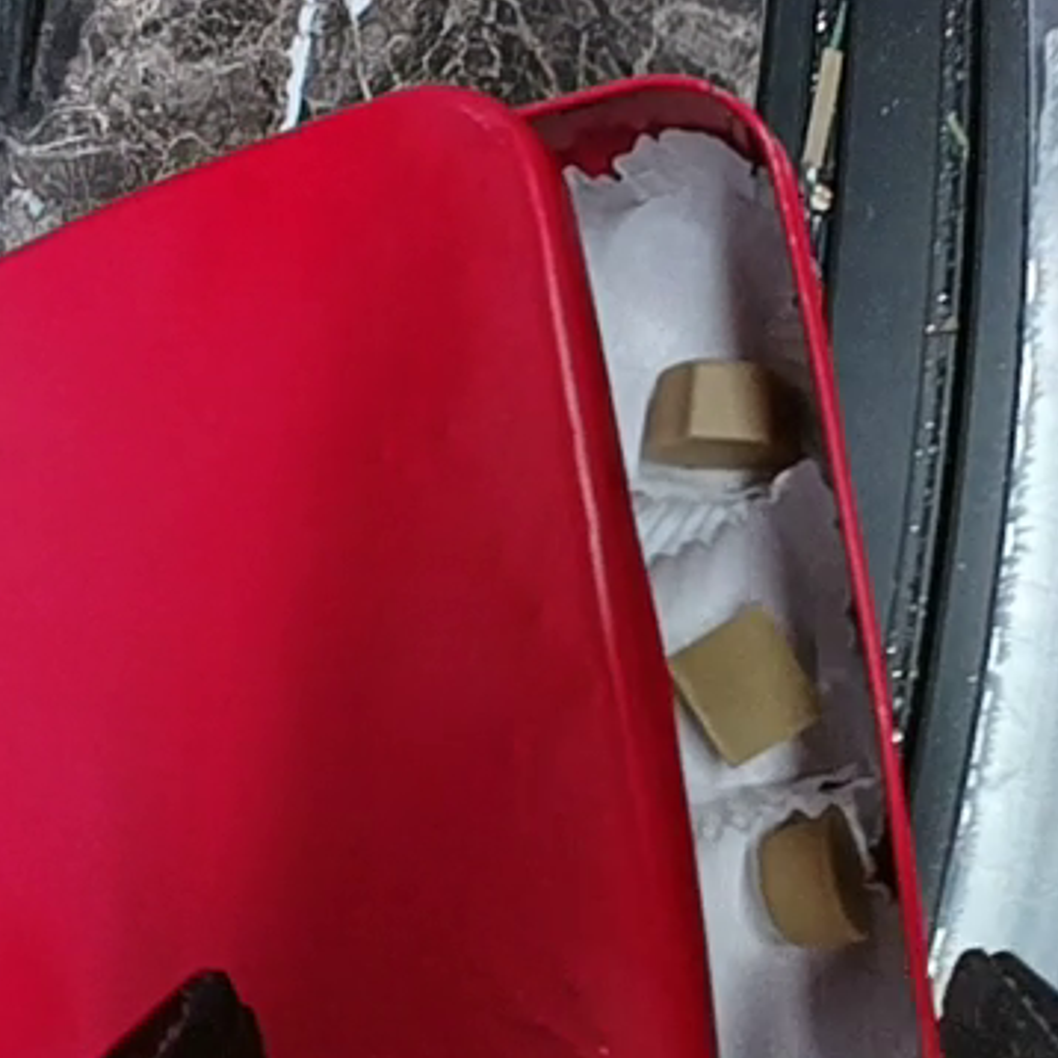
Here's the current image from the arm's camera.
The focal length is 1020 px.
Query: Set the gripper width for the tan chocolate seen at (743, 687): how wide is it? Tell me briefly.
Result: I'd put it at 2.0 centimetres.
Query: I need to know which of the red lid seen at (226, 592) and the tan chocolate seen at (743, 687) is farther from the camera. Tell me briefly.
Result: Probably the tan chocolate.
